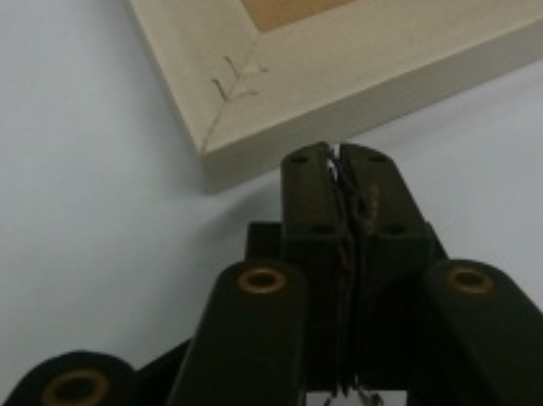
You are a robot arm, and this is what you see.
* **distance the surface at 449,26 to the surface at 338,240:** 10 centimeters
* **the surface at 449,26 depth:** 15 centimeters
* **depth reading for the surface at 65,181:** 16 centimeters
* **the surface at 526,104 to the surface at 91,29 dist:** 14 centimeters
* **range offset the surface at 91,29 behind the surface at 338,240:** 10 centimeters
